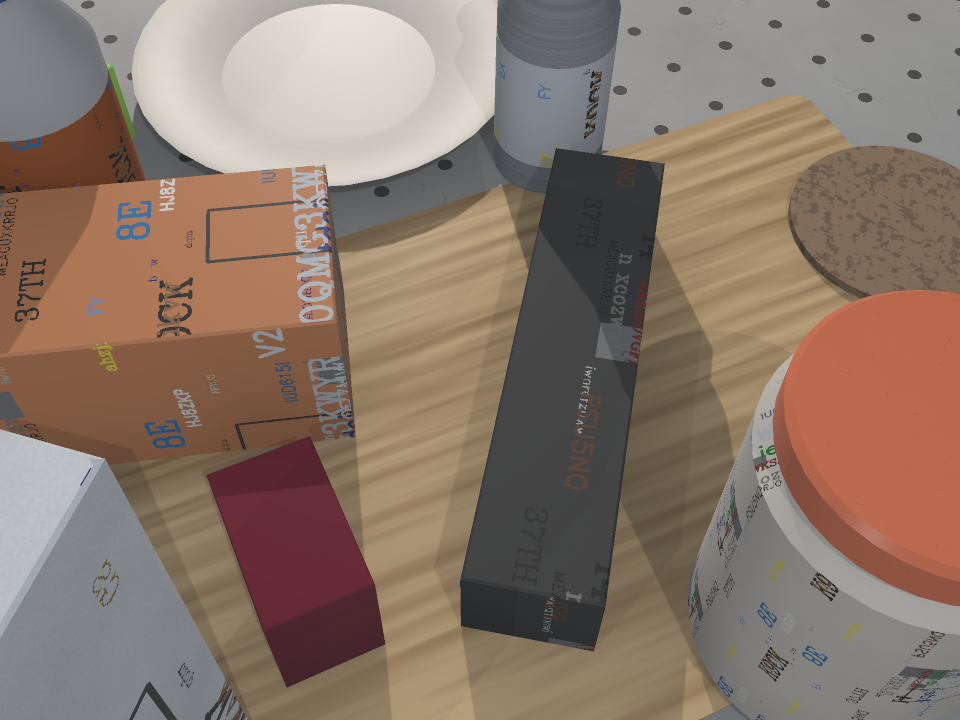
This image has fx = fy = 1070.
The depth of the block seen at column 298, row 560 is 30.2 centimetres.
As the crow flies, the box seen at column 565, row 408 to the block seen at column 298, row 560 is 9.9 centimetres.
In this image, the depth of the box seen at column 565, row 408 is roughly 34.4 centimetres.
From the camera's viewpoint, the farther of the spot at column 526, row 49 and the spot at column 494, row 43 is the spot at column 494, row 43.
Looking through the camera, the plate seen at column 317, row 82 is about 48.7 centimetres away.
